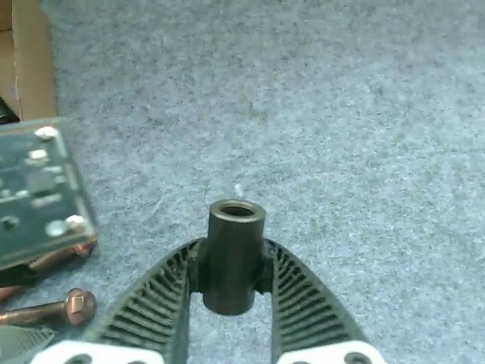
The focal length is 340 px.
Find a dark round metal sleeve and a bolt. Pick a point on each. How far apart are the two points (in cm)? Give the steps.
Dark round metal sleeve: at (231, 249), depth ≈ 10.4 cm
Bolt: at (76, 310), depth ≈ 18.7 cm
Difference in the image plane ≈ 10.2 cm
Depth difference = 18.7 - 10.4 = 8.3 cm
Distance = √(difference in the image plane² + depth difference²) = √(10.2² + 8.3²) = 13.2 cm
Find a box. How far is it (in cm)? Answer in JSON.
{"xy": [27, 86], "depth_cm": 21.2}
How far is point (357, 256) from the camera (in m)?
0.21
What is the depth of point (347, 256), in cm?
20.9
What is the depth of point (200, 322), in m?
0.20
